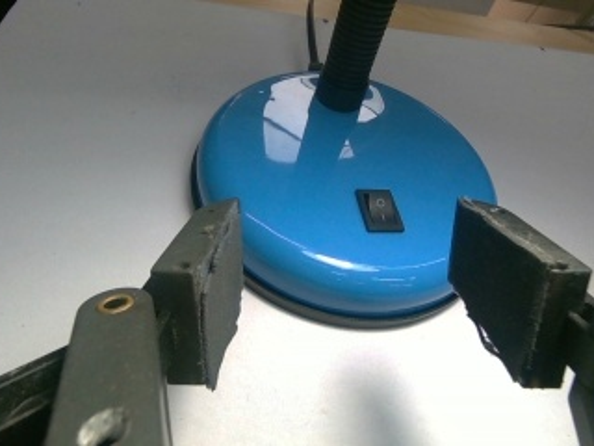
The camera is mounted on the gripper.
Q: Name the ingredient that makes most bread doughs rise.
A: Yeast
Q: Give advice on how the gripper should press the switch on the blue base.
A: Press one end of the rocker gently with a fingertip until it clicks, without pushing the base around.
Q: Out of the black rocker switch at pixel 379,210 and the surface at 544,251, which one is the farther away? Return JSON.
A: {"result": "black rocker switch at pixel 379,210"}
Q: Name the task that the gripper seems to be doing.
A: Reaching toward a lamp base, perhaps to flip its switch
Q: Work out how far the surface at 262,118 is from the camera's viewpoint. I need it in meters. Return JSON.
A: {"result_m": 0.183}
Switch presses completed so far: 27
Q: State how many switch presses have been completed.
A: 27 switch presses
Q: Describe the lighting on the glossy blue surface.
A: Bright light makes shiny white reflections on the blue surface.
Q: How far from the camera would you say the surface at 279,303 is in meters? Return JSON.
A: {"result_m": 0.152}
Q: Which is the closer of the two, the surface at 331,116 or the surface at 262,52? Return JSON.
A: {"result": "surface at 331,116"}
